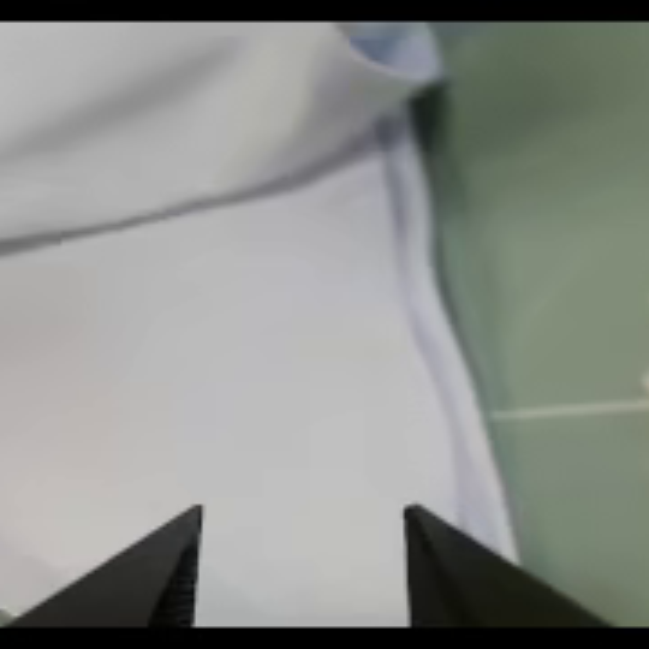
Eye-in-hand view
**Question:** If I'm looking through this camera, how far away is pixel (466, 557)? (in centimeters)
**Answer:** 16.0 cm

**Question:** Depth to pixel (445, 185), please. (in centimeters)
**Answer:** 20.6 cm

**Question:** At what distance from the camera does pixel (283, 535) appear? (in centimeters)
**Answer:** 30.5 cm

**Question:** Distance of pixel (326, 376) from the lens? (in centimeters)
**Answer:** 25.7 cm

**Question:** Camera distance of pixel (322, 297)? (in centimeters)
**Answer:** 24.3 cm

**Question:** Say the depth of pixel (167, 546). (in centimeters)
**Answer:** 16.3 cm

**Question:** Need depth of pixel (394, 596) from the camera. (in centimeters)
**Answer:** 28.9 cm

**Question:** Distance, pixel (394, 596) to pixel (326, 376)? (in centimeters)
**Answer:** 9.0 cm

